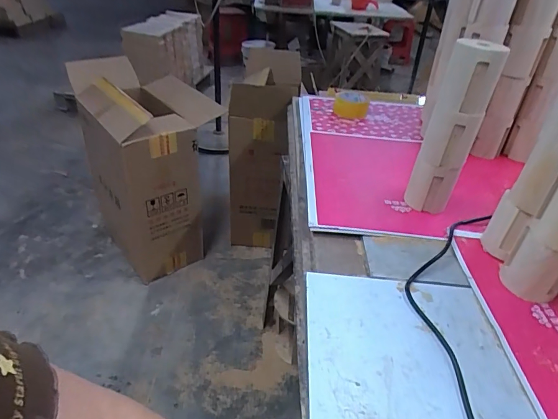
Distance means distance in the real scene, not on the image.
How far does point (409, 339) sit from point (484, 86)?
41.8 cm

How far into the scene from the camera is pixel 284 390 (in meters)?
1.153

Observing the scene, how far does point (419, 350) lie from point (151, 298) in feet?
3.636

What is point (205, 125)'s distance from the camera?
2.411 m

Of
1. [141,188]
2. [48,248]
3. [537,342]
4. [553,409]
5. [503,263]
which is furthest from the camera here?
[48,248]

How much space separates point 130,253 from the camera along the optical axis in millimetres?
1508

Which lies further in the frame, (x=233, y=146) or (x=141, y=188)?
(x=233, y=146)

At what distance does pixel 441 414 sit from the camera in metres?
0.434

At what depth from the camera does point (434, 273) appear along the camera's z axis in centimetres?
61.4

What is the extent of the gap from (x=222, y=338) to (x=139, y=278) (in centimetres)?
42.0

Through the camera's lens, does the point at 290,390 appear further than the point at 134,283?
No

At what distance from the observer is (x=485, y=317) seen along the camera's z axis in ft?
1.812

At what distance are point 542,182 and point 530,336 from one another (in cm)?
22.0

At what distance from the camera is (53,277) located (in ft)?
4.730

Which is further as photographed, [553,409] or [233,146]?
[233,146]

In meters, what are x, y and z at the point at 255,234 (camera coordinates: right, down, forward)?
(-0.099, 0.105, 1.638)

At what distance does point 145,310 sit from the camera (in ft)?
4.470

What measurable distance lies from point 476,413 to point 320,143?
0.724 meters

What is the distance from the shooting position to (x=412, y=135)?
42.95 inches

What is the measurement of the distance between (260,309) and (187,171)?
546 millimetres

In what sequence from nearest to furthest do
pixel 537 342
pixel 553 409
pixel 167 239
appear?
pixel 553 409 → pixel 537 342 → pixel 167 239

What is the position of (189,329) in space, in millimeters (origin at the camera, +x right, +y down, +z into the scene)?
(-298, 399, 1308)

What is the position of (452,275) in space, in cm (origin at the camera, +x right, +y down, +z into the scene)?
(27.0, 10.2, 61.3)
